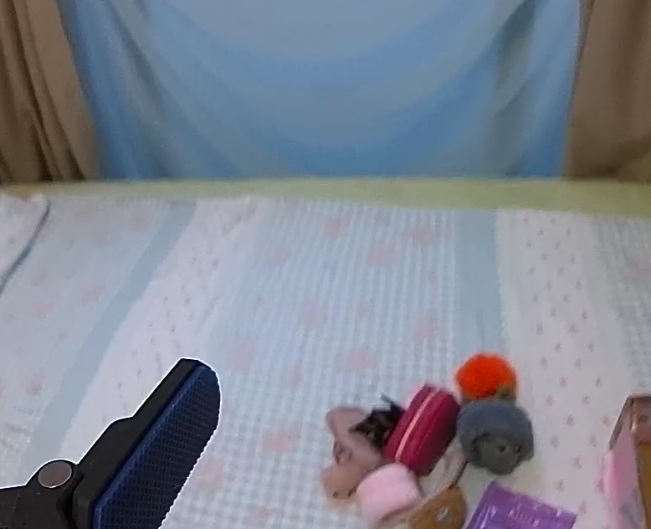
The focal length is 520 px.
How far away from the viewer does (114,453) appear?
0.277 ft

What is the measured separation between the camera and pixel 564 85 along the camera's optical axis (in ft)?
3.262

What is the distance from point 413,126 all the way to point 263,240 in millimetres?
467

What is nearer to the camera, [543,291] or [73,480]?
[73,480]

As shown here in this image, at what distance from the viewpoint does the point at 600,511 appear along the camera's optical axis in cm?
46.8

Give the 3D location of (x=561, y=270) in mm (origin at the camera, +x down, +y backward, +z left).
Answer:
(13, -752, -370)

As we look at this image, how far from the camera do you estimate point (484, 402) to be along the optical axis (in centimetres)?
53.7

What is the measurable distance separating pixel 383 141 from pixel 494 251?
46.6cm

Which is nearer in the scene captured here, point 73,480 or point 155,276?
point 73,480

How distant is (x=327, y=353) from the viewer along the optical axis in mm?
705

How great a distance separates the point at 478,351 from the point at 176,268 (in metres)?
0.522

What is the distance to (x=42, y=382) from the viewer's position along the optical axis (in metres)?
0.711

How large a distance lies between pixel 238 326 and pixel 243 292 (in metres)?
0.071

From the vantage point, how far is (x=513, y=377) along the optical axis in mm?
587

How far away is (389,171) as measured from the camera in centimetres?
120.8

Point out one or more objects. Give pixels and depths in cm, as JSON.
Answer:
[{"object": "red pouch", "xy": [422, 428], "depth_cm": 52.7}, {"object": "bed", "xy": [288, 294], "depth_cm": 79.9}, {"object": "grey plush", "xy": [494, 433], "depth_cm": 50.4}, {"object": "small brown ball", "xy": [438, 517], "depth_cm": 47.5}, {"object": "orange pompom", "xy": [486, 375], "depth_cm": 58.0}, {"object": "pink roll", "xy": [388, 495], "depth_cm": 49.4}]

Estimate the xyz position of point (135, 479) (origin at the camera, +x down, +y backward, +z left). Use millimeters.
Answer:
(38, -83, 36)

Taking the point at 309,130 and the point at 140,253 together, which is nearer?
the point at 140,253
